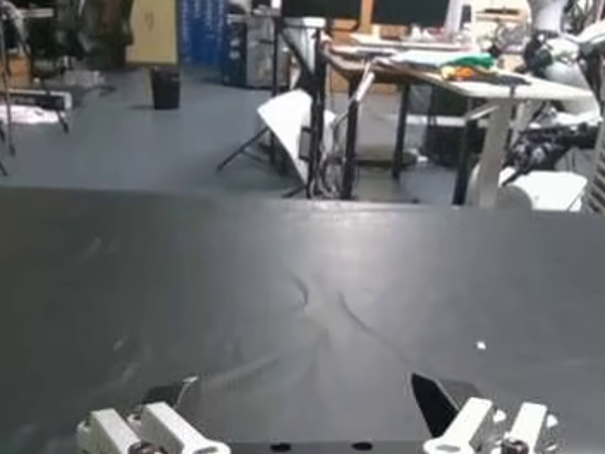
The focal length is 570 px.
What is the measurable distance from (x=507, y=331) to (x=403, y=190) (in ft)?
9.638

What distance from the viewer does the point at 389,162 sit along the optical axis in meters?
3.731

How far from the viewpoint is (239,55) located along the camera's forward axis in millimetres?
6665

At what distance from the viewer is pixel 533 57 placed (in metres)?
2.410

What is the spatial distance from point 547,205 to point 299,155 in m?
1.389

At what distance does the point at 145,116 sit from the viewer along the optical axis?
487.4 cm

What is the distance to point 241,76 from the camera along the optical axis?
6555 millimetres

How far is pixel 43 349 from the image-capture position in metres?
0.352

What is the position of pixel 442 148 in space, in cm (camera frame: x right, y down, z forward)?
(96.6, -53.7, 399.4)

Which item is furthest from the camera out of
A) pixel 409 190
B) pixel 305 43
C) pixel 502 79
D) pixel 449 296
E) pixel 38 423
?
pixel 305 43

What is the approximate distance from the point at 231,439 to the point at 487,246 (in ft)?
1.114

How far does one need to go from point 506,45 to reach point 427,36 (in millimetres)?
927

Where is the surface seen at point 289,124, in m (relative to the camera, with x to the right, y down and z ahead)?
(-0.080, -0.593, 3.342)

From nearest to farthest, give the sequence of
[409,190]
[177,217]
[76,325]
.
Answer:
[76,325] → [177,217] → [409,190]

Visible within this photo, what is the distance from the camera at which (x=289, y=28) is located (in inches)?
146.20

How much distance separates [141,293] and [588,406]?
1.019ft

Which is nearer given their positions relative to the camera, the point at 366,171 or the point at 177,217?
the point at 177,217

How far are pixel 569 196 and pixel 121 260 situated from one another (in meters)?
2.531

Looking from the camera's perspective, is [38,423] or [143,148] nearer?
[38,423]

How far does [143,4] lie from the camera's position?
7.156 metres

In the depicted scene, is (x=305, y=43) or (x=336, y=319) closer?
(x=336, y=319)

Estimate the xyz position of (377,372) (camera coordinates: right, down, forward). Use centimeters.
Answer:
(4.6, 9.1, 35.1)

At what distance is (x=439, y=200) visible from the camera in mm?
3165
